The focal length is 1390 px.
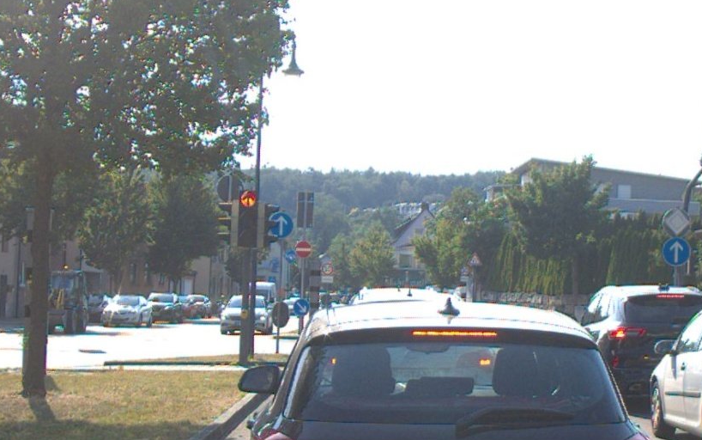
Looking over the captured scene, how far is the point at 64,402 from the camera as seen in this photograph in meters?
16.9

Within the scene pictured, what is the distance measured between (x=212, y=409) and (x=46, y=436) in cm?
343

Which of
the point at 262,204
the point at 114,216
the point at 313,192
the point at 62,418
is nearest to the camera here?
the point at 62,418

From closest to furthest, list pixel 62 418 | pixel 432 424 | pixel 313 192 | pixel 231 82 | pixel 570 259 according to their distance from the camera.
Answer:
pixel 432 424 → pixel 62 418 → pixel 231 82 → pixel 313 192 → pixel 570 259

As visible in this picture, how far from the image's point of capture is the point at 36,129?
16929 mm

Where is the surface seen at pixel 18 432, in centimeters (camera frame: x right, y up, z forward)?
(-328, -200, 1371)

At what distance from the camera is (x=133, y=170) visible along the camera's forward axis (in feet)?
55.1

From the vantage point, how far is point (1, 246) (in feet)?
223

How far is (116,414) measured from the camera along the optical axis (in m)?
15.4

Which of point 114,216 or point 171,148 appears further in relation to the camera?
point 114,216

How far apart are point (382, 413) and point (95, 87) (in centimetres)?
1191

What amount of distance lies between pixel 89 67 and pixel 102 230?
6216 centimetres

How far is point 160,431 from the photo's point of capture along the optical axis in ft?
44.7

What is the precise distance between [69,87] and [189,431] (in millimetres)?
3915

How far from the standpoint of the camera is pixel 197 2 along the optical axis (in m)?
16.6

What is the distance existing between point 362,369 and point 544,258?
2228 inches

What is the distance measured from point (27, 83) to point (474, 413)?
12.4 meters

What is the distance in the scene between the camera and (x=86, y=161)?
15892 millimetres

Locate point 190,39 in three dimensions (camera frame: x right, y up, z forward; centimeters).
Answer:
(-194, 208, 1701)

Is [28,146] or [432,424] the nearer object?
[432,424]

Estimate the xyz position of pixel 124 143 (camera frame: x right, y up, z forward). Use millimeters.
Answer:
(-2588, 824, 16010)

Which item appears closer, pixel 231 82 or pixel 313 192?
pixel 231 82

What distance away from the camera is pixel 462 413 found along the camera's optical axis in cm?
496
